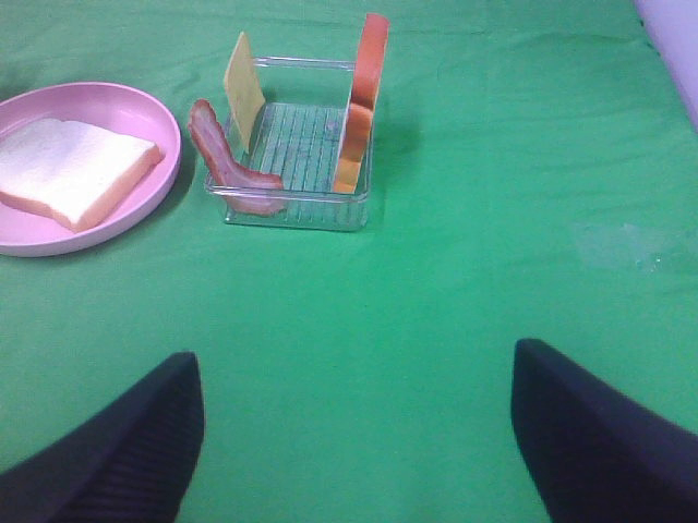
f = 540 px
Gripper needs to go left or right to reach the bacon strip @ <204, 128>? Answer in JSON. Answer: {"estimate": "left"}
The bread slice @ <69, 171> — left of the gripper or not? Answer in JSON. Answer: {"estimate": true}
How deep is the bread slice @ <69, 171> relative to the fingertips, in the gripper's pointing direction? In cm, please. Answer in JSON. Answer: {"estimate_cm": 36.2}
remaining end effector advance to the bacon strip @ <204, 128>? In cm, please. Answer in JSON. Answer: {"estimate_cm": 33.3}
